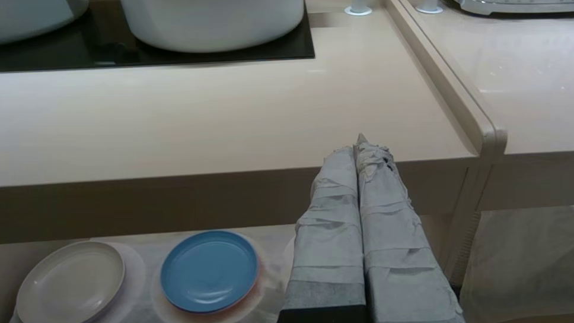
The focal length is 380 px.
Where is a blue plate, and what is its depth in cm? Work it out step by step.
Location: (210, 268)
Opposite edges: (163, 288), (256, 255)
Span in pixels = sqrt((256 - 163)**2 + (288 - 255)**2) = 99 px
Real span ~ 19.0 cm
Depth = focal length * real span / span in pixels = 380 * 19.0 / 99 = 72.9 cm
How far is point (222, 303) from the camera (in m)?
0.726
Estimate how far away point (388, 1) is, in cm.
75.6
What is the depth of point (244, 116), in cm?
48.4
